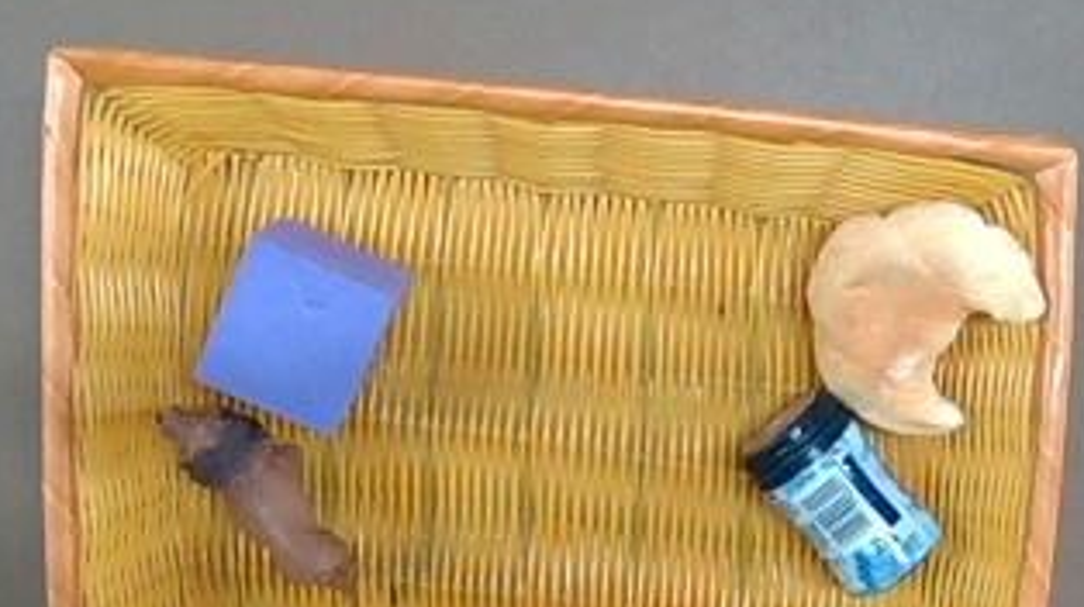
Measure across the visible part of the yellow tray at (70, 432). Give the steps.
Physical span ~ 39.5 cm
Edge pixels: (44, 408), (1062, 499)
Span in pixels = sqrt((1062 - 44)**2 + (499 - 408)**2) = 1022 px
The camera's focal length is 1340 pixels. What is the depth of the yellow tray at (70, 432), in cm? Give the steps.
Distance = focal length * physical span / span in pixels = 1340 * 39.5 / 1022 = 51.8 cm
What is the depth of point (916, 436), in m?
0.571
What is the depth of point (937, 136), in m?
0.504
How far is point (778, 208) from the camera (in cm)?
55.6
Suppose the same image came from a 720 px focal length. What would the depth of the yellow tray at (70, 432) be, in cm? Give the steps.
Distance = focal length * physical span / span in pixels = 720 * 39.5 / 1022 = 27.8 cm
